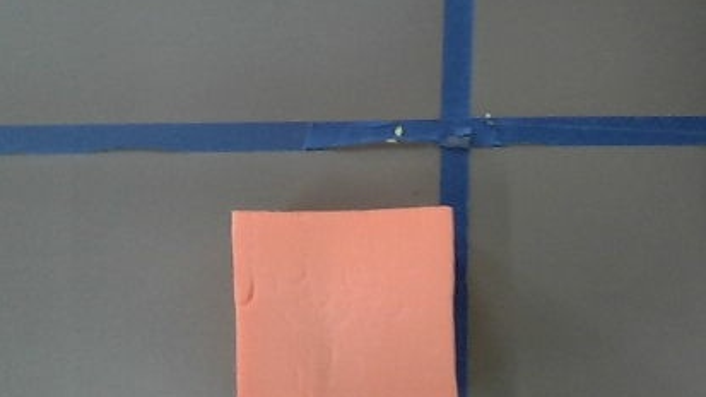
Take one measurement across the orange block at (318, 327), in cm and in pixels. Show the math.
Real size ≈ 5.9 cm
Endpoints: (238, 329), (451, 324)
Size in pixels = √((451 - 238)² + (329 - 324)²) = 213 px
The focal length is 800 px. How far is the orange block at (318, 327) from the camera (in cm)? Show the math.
Distance = focal length × real size / size in pixels = 800 × 5.9 / 213 = 22.2 cm
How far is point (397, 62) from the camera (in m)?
0.265
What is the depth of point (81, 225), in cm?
26.3
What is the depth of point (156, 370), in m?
0.264
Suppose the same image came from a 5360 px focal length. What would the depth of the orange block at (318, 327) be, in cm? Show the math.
Distance = focal length × real size / size in pixels = 5360 × 5.9 / 213 = 148.5 cm
